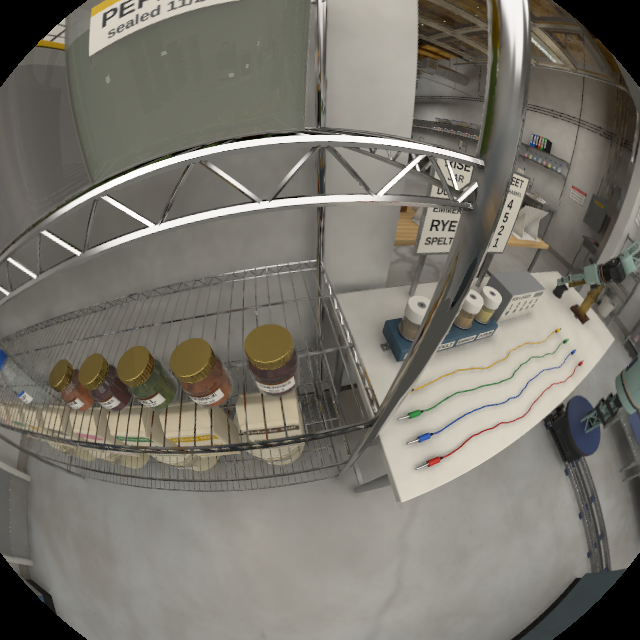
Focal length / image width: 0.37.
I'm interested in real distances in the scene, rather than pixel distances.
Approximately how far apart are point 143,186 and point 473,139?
7171 millimetres

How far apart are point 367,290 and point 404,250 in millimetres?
2172

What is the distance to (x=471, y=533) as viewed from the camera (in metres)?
0.744

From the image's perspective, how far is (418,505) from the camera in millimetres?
927

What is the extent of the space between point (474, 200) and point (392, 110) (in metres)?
0.543

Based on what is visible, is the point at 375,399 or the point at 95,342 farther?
the point at 95,342

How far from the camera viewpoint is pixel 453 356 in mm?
596

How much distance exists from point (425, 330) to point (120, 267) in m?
0.788

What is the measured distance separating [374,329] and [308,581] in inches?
49.98

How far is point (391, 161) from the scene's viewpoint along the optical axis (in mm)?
191

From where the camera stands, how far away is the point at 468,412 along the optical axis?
18.67 inches

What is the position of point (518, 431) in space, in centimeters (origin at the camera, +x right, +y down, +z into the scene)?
(51.7, 29.1, 42.0)

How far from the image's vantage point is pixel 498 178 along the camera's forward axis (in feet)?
0.280

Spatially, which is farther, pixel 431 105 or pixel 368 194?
pixel 431 105

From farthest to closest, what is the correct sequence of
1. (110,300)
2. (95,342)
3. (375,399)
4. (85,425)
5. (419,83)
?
(419,83)
(95,342)
(110,300)
(85,425)
(375,399)

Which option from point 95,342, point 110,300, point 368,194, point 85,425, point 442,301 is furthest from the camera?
point 95,342

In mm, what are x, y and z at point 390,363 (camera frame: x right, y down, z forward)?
(181, 112, 587)

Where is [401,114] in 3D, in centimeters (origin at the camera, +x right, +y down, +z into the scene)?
(20.3, -51.1, 41.2)

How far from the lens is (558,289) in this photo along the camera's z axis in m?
0.789

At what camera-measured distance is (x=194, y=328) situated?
30.61 inches

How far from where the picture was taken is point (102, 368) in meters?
0.275

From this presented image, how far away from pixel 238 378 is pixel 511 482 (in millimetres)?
1765

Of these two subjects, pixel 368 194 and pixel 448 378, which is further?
pixel 448 378
